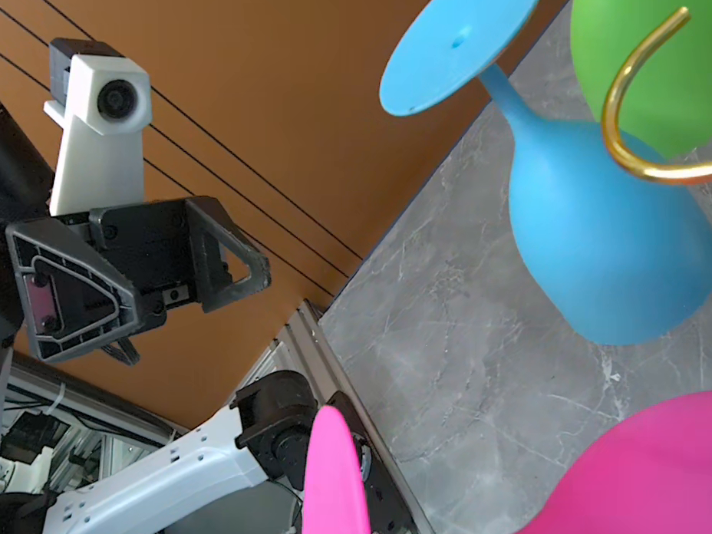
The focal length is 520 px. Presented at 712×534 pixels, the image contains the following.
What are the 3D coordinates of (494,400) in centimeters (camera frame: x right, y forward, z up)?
(12.9, 47.0, -11.7)

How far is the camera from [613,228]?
0.717 feet

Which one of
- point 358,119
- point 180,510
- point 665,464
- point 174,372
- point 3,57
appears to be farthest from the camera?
point 174,372

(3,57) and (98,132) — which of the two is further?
(3,57)

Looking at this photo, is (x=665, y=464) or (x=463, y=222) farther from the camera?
(x=463, y=222)

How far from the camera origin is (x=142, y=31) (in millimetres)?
613

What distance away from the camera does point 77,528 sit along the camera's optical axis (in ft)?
1.438

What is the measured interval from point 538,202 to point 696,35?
127mm

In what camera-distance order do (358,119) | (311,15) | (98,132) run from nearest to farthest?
(98,132), (311,15), (358,119)

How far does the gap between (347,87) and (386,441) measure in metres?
0.440

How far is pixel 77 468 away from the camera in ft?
3.851

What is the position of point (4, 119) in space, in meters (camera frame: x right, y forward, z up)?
(-0.209, 0.320, 0.082)

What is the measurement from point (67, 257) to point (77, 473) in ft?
3.784

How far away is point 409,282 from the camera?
2.137 feet

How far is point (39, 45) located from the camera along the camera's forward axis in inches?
23.10

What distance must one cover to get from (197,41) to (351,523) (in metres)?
0.642

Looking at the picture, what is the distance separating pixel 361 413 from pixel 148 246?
1.174 feet

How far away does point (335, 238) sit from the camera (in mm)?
795

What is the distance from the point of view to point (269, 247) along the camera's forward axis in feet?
2.512

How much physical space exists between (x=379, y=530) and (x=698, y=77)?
41.8 cm

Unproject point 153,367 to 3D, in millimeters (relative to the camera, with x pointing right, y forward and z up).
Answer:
(-300, 770, -141)

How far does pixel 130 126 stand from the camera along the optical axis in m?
0.281

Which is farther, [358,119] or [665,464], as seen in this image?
[358,119]
